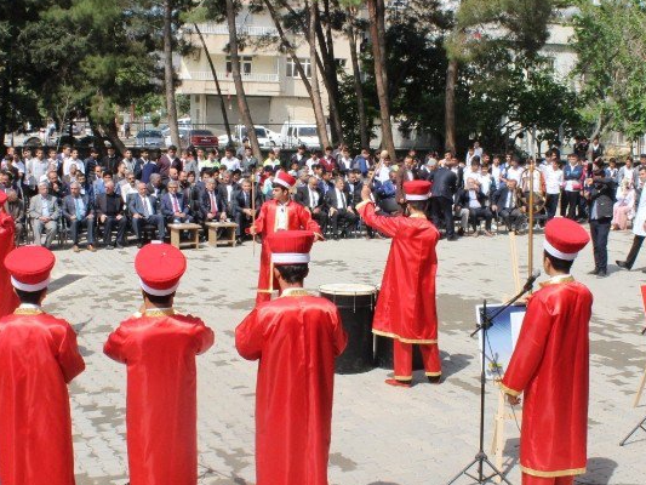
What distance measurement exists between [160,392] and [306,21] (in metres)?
29.7

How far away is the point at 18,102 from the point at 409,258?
2868 centimetres

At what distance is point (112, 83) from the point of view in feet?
114

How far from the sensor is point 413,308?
9695 mm

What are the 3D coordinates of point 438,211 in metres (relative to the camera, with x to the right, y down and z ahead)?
(2.55, -0.69, 22.07)

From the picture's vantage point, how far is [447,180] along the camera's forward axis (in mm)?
21630

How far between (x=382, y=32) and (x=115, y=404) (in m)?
24.4

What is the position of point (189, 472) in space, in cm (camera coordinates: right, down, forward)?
(-76, 131, 570)

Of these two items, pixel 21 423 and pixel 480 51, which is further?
pixel 480 51

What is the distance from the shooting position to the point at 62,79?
114 feet

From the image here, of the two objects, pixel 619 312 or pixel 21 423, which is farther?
pixel 619 312

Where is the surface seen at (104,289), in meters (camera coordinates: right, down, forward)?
(-3.31, 0.71, 15.09)

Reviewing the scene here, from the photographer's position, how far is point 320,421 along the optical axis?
587cm

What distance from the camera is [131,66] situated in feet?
113

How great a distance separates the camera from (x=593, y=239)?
17.1 m

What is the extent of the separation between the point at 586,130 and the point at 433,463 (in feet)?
106

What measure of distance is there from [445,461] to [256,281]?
849 cm

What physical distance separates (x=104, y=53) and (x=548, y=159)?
16748mm

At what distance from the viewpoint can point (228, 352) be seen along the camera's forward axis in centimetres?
1126

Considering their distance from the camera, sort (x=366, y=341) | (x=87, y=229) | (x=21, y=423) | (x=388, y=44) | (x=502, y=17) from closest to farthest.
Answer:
1. (x=21, y=423)
2. (x=366, y=341)
3. (x=87, y=229)
4. (x=502, y=17)
5. (x=388, y=44)

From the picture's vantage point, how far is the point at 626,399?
9584 mm

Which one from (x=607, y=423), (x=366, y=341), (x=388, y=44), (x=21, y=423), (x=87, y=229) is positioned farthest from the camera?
(x=388, y=44)

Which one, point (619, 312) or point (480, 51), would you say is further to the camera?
point (480, 51)
